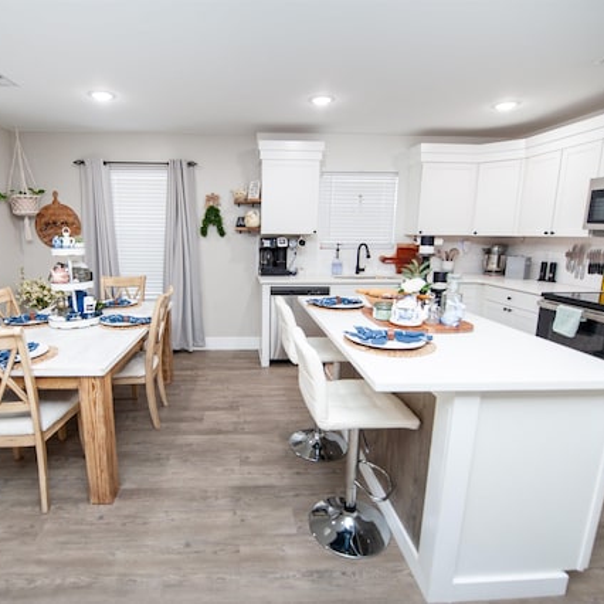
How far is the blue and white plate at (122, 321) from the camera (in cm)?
251.0
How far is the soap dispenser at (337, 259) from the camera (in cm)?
426.2
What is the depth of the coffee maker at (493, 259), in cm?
414.5
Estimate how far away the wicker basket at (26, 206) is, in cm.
379.1
